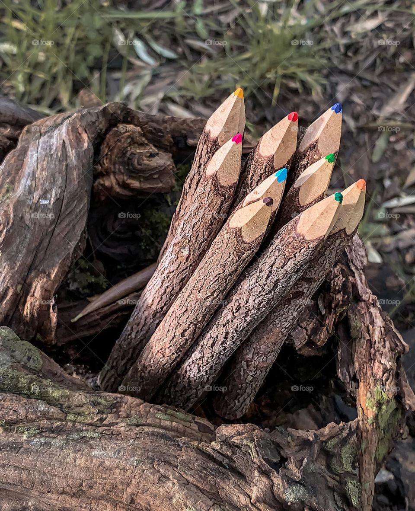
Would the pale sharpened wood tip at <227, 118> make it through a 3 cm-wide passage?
Yes
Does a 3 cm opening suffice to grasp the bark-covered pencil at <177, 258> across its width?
Yes
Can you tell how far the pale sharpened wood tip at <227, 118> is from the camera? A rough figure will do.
I'd say 30 cm.
